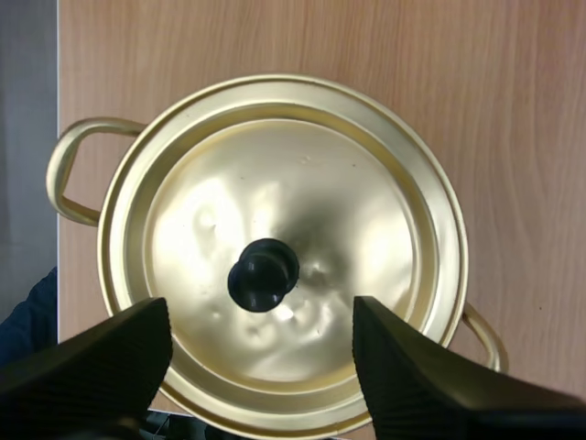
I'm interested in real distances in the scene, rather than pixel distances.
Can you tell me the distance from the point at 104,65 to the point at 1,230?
1.251 m

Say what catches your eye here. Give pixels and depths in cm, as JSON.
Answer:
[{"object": "black knob", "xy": [263, 274], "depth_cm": 14.4}]

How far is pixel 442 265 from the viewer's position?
157 millimetres

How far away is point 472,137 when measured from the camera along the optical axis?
218 millimetres

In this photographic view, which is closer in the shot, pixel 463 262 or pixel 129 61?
pixel 463 262

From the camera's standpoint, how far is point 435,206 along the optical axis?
0.508ft

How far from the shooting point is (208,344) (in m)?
0.174

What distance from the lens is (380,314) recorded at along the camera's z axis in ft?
0.325

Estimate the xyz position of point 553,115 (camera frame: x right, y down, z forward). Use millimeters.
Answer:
(152, -62, 211)

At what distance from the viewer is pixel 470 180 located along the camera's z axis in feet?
0.724

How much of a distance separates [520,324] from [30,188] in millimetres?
1351

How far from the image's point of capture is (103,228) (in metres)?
0.169

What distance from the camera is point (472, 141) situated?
8.58 inches

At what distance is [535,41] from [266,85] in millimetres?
167

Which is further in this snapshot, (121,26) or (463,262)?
(121,26)

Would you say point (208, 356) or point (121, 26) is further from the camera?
point (121, 26)

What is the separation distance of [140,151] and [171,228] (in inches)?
1.54

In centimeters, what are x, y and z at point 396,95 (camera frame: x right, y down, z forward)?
(6.0, -7.7, 22.0)
